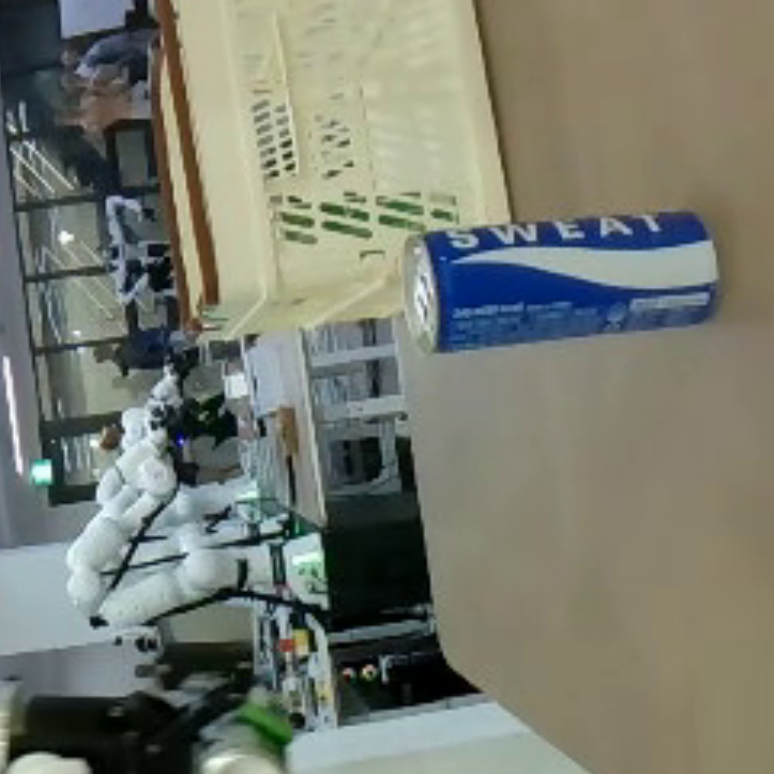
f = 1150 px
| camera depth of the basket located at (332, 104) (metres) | 0.692 |
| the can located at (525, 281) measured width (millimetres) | 48 |
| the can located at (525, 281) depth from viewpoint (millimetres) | 457 |
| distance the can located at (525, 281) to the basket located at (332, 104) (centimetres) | 30.1 |
